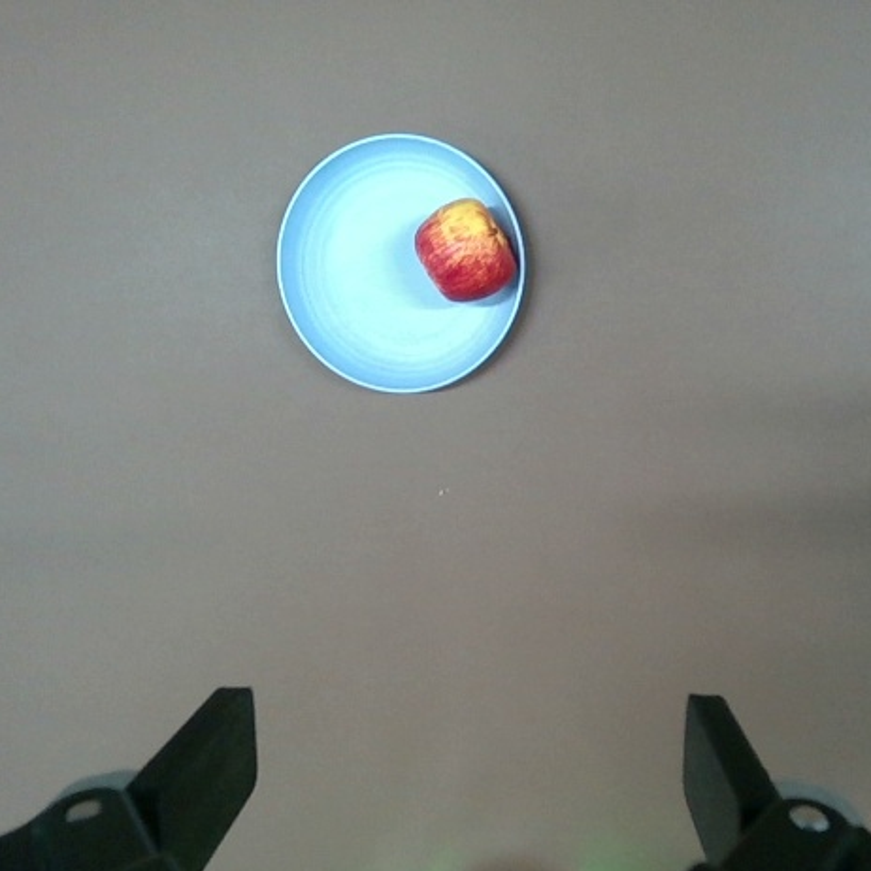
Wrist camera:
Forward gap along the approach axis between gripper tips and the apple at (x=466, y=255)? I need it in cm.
Roughly 37 centimeters.
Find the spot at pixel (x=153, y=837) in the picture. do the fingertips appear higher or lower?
Higher.
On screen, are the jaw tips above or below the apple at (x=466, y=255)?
Below.
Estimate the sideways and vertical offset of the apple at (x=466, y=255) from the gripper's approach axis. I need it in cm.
3 centimeters left, 18 centimeters up.
